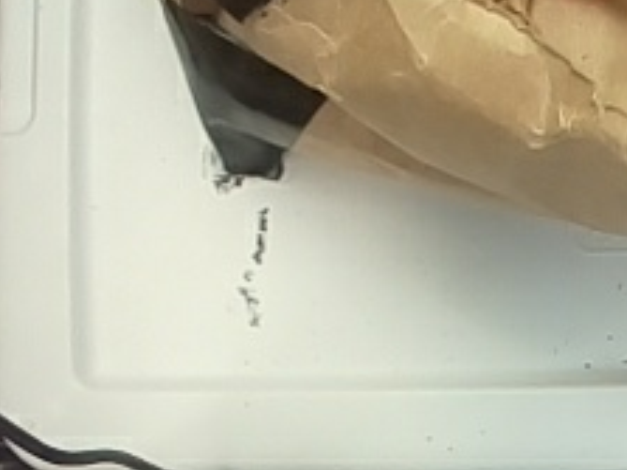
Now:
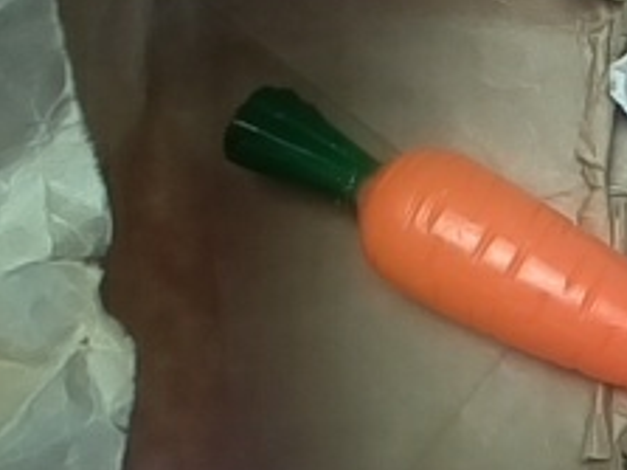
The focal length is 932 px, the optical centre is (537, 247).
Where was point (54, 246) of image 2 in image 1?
out of view
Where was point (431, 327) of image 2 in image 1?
out of view
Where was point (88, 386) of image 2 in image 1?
out of view
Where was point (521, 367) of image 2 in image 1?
out of view
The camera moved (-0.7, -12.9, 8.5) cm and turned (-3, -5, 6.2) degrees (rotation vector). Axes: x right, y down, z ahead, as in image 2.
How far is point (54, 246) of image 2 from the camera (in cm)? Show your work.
Same point in image 1: out of view, so can't triangulate
Depth by eye ≈ 10.3 cm
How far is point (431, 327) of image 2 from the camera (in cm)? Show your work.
Same point in image 1: out of view, so can't triangulate
Depth by eye ≈ 19.7 cm
